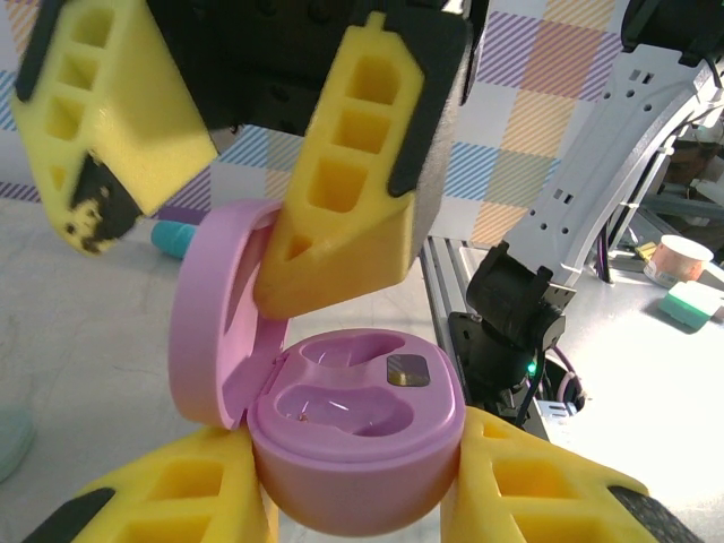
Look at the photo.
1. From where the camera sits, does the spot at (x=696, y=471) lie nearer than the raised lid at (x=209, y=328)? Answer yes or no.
No.
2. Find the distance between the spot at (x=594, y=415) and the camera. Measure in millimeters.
469
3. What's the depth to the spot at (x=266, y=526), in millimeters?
78
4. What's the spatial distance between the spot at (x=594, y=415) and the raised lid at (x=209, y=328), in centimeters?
50.7
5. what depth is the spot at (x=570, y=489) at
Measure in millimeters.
65
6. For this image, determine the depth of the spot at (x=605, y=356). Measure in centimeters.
55.6
